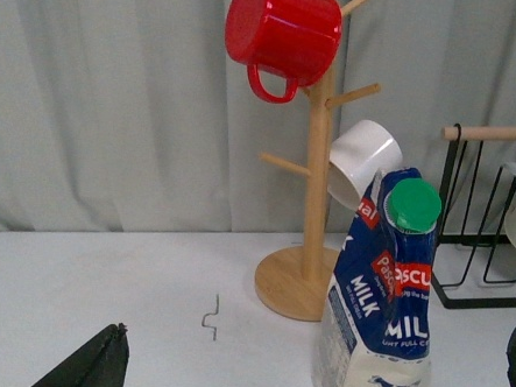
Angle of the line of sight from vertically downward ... 64°
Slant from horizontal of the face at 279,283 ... 3°
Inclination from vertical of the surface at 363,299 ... 51°
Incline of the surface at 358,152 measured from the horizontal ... 29°
